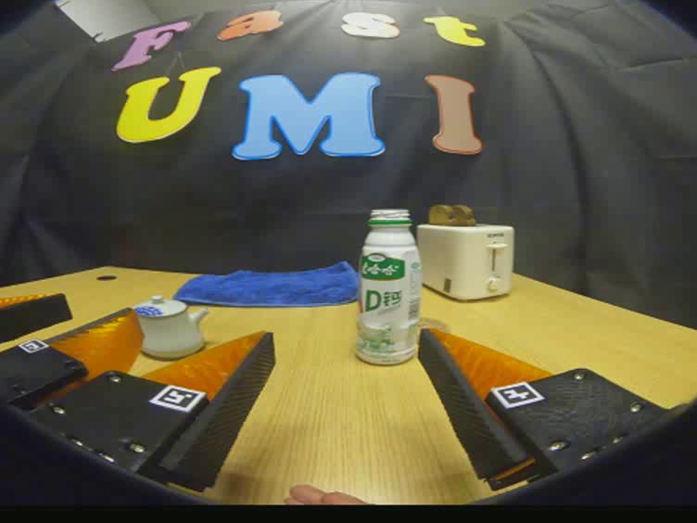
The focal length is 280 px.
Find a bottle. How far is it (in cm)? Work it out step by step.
Position in the image: (389, 296)
Endpoints: (359, 285), (422, 288)
Span in pixels = √((422 − 359)² + (288 − 285)²) = 63 px
Physical span ≈ 6.2 cm
Depth = focal length × physical span / span in pixels = 280 × 6.2 / 63 = 27.6 cm
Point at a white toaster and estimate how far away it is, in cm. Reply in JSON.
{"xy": [465, 261], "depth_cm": 46.1}
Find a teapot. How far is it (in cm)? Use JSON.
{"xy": [171, 325], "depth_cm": 24.8}
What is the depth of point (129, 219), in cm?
67.2
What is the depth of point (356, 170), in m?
0.652
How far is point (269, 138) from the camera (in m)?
0.638
